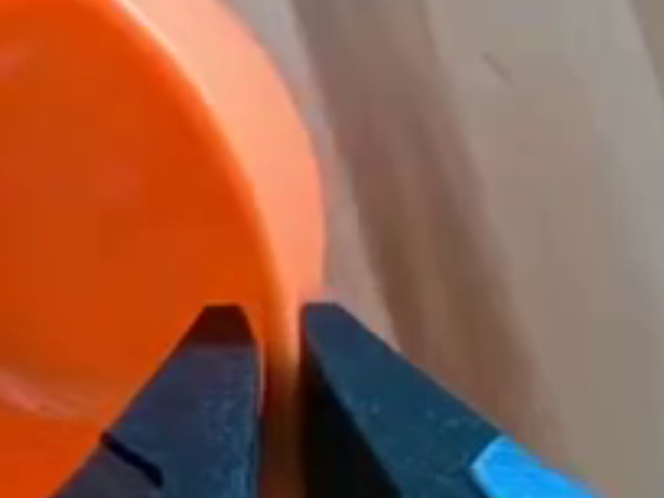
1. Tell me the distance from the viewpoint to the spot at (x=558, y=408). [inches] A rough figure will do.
6 inches
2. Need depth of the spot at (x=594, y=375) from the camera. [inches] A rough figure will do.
6 inches
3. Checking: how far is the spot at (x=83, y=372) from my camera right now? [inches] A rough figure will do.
6 inches
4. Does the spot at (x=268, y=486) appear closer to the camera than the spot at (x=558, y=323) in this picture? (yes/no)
yes
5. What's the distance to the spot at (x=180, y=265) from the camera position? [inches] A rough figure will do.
6 inches
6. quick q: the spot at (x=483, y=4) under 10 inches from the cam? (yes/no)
yes
